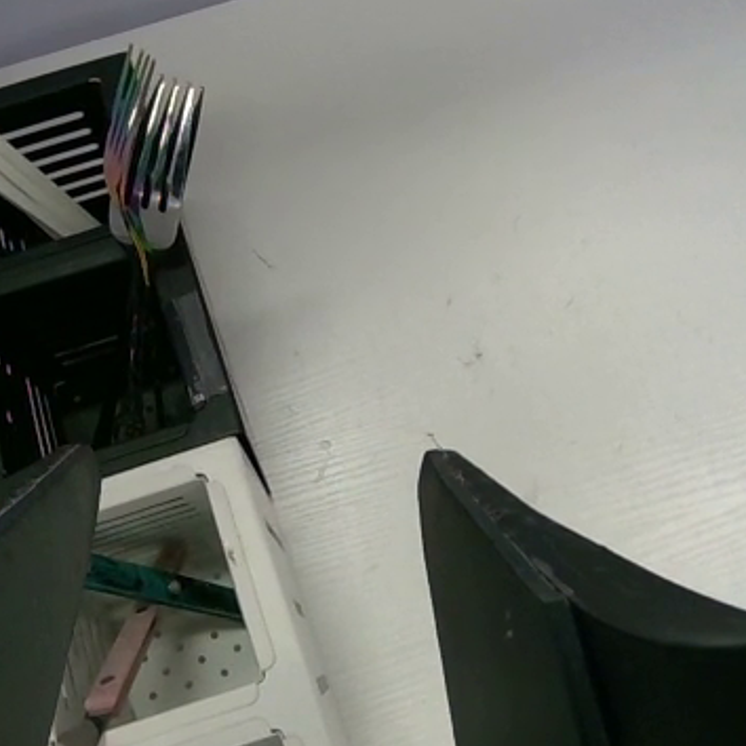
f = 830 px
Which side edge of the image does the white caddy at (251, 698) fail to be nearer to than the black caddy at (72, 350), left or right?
left

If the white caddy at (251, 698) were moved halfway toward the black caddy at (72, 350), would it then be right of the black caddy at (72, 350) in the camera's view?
yes

